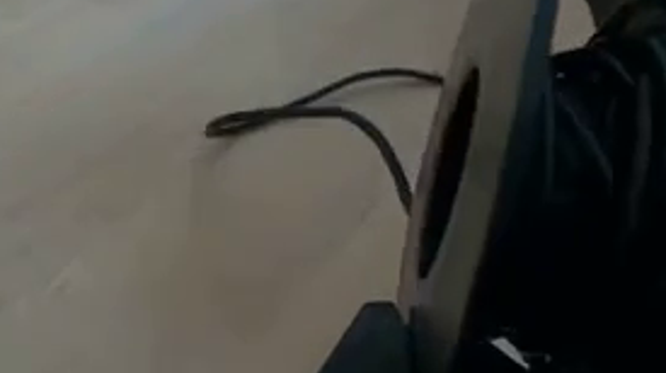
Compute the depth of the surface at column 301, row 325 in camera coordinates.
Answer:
Close to 18.4 centimetres.
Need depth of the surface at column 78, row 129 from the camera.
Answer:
20.7 centimetres.
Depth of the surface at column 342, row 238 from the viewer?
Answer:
Around 20.9 centimetres.
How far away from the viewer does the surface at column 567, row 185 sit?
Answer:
It's about 9.5 centimetres away.
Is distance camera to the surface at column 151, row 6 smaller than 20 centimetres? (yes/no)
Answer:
no
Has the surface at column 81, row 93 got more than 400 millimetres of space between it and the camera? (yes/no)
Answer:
no
